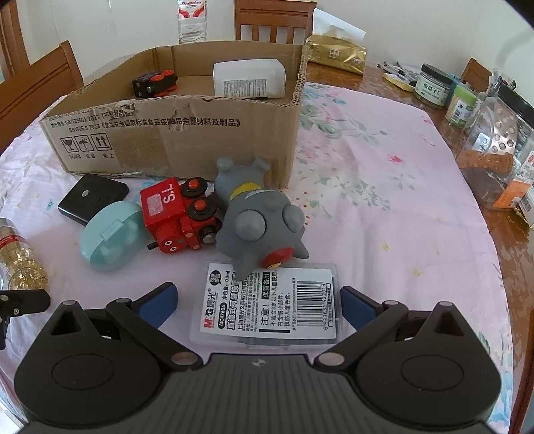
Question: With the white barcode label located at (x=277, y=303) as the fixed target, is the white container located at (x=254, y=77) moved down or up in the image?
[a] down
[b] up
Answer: [a]

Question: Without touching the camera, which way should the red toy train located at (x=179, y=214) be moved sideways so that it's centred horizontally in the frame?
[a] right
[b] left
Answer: [a]

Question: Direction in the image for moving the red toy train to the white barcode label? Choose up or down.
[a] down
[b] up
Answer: [a]

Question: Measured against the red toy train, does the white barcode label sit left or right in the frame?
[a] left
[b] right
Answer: [b]

